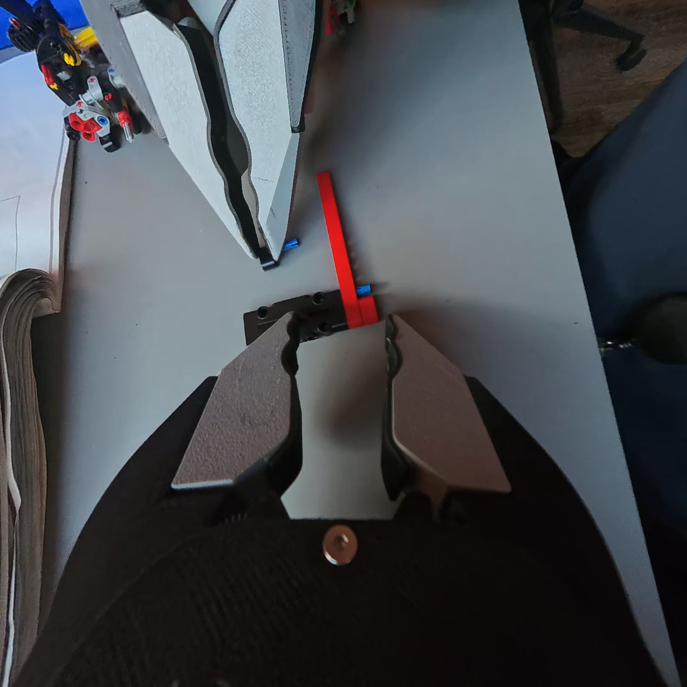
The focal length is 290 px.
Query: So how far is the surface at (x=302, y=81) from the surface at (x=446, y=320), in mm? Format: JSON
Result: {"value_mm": 120}
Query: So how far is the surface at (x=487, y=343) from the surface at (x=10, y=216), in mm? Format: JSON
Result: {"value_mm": 332}
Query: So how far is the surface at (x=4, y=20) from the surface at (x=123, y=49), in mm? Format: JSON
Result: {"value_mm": 310}
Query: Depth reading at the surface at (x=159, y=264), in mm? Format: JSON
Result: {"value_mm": 187}
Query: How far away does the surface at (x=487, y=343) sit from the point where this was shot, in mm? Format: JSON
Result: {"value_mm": 145}
